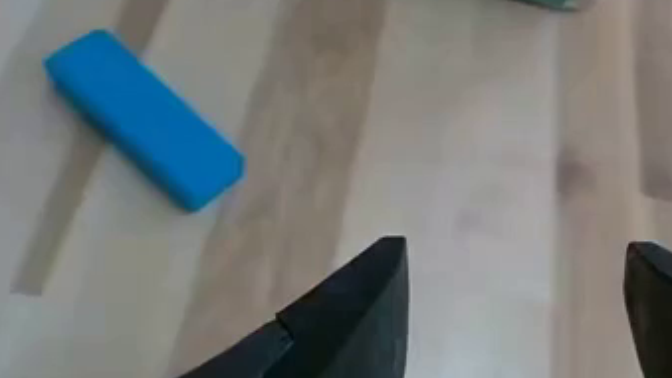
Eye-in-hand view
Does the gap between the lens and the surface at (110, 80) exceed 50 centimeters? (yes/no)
No.
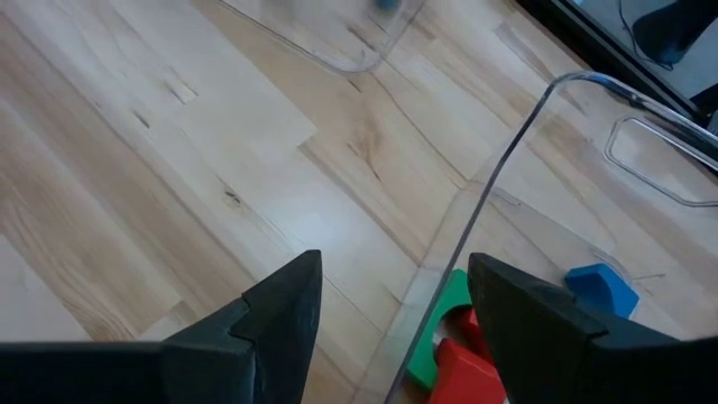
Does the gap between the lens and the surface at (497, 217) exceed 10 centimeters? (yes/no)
Yes.
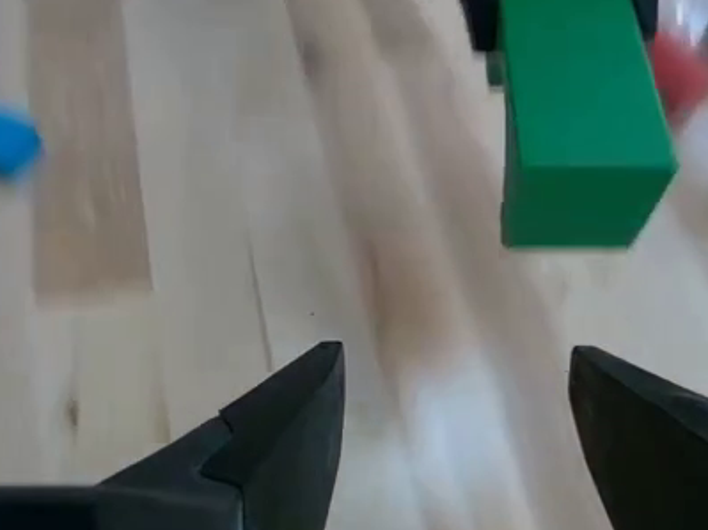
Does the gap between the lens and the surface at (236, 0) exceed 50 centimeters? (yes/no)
No.
